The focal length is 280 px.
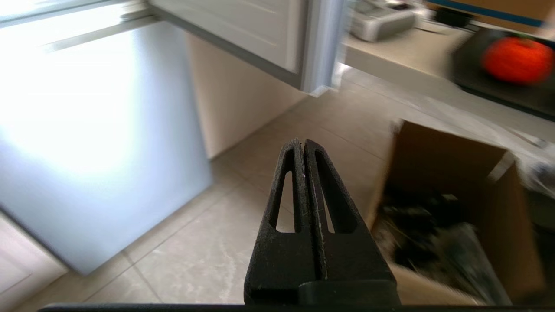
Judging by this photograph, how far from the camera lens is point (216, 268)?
3.501 ft

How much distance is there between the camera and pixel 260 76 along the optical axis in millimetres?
1328

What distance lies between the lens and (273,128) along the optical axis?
5.381ft

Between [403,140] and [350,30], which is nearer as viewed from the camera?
[350,30]

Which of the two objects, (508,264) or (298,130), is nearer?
(508,264)

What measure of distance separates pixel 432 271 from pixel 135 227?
3.796 feet

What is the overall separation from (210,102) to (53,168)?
583 mm

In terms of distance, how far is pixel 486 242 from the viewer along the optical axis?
3.168 feet

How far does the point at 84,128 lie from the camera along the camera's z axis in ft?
2.504

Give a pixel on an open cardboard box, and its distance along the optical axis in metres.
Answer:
[451, 216], 1.156 metres

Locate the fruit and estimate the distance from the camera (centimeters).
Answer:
(518, 60), 44.1 centimeters

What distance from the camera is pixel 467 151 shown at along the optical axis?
1054 mm

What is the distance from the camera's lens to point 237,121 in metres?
1.364

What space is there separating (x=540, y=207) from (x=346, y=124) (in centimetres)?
94.6

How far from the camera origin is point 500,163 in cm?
103.0

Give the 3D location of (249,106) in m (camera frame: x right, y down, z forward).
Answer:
(-0.143, -0.240, 1.377)

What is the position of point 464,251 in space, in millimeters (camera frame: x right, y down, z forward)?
(548, 282, 826)

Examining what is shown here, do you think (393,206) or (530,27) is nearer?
(530,27)

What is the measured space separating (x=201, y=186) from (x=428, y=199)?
0.987m
